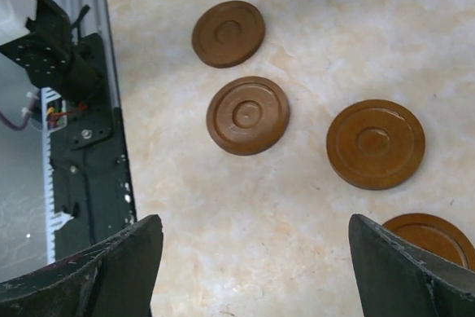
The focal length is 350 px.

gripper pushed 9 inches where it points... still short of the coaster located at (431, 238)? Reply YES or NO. NO
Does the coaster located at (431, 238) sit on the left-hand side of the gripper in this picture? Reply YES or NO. NO
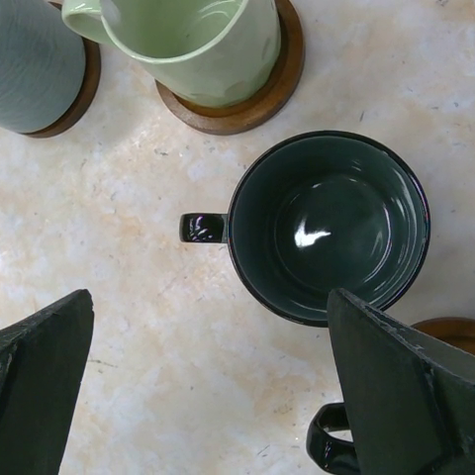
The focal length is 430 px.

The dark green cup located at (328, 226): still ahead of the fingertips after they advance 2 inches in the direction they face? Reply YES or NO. YES
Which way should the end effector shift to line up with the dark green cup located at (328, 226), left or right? right
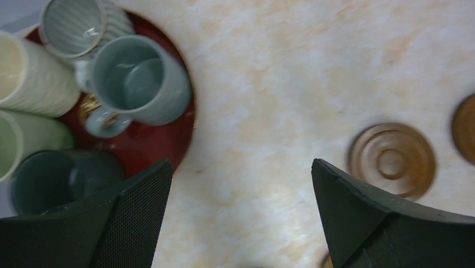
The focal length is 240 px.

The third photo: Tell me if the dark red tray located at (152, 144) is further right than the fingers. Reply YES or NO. NO
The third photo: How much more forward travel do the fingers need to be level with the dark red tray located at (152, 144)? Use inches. 5.1
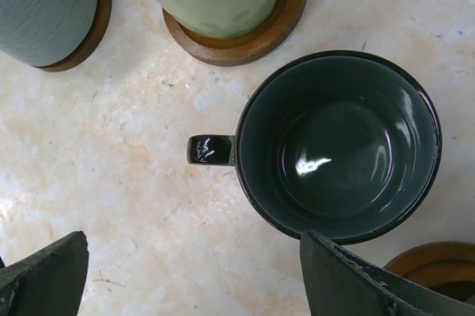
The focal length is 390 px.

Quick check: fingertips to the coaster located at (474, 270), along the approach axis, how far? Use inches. 1.2
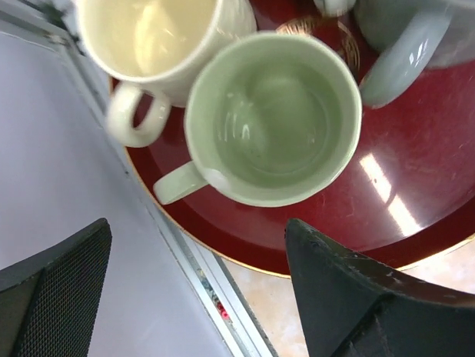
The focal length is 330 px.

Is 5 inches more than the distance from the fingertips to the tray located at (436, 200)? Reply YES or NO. NO
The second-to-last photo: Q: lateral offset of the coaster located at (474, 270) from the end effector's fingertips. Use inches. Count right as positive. +6.6
